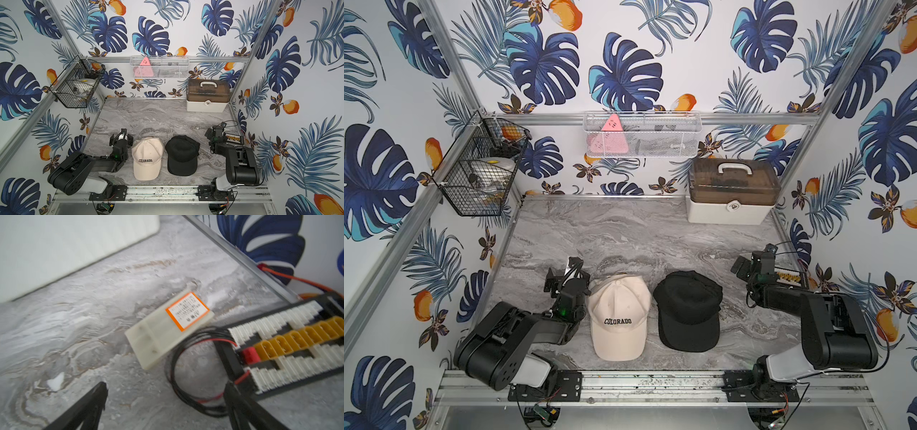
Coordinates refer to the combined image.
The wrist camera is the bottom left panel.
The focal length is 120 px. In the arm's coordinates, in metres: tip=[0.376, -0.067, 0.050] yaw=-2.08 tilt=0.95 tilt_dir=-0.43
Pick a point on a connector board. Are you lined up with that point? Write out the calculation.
Connector board: pixel (290, 345)
Spot straight below the gripper: (171, 388)
Gap right in the picture: about 0.117 m
Gap up in the picture: about 0.036 m
Picture right, in the arm's axes = (cos(yaw), sin(yaw)) = (cos(-2.08), sin(-2.08)) = (-0.487, -0.873)
Picture up, in the arm's axes = (-sin(yaw), cos(yaw)) = (0.873, -0.487)
Move = gap right * picture right + gap up * picture up = 0.117 * (-0.487, -0.873) + 0.036 * (0.873, -0.487) = (-0.026, -0.120) m
Target = tip + move = (0.376, -0.067) + (-0.026, -0.120) = (0.350, -0.187) m
Length of the move = sqrt((-0.026)^2 + (-0.120)^2) = 0.123 m
Lined up (within 0.02 m)? 0.123 >= 0.02, so no
